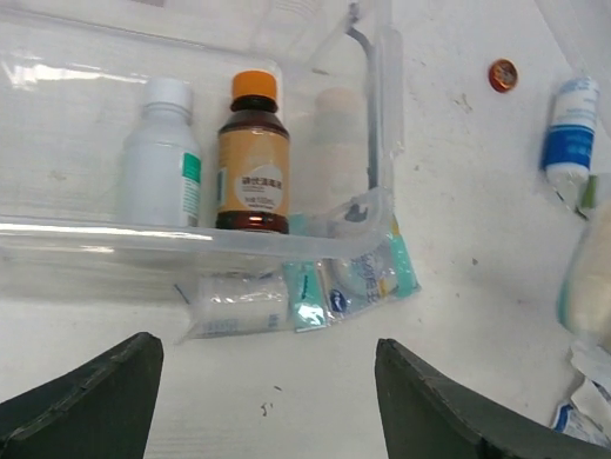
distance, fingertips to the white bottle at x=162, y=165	16.4 centimetres
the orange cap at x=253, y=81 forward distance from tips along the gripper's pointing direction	21.0 centimetres
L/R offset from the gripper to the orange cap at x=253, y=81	1.5 centimetres left
